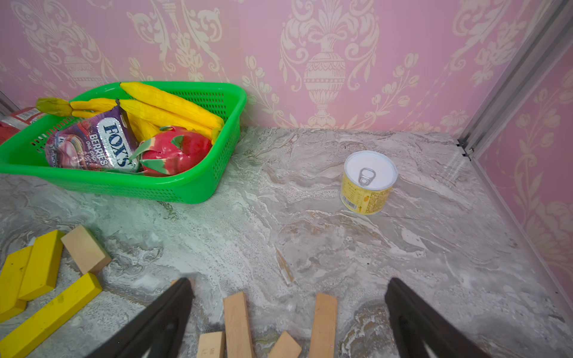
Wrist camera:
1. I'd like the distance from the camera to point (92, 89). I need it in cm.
The estimated depth of point (92, 89) from the camera is 49.4 centimeters.
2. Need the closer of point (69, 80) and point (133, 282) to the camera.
Measured from the camera, the closer of point (69, 80) and point (133, 282) is point (133, 282).
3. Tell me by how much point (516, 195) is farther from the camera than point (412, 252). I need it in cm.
Compared with point (412, 252), point (516, 195) is farther from the lens by 7.2 centimeters.
